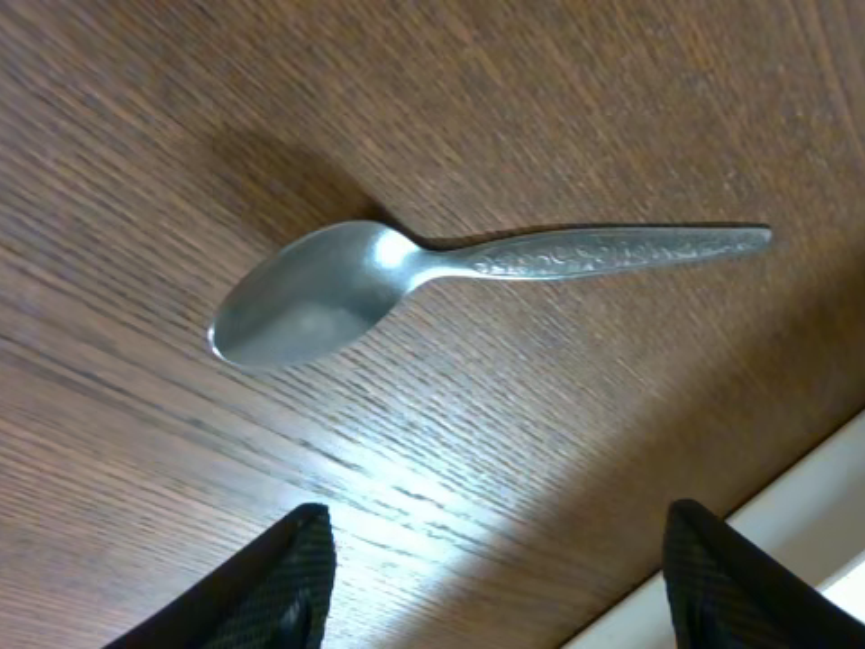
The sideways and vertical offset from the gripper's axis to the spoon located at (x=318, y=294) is 0.035 m to the left and 0.028 m up.
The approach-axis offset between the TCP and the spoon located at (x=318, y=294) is 0.034 m.
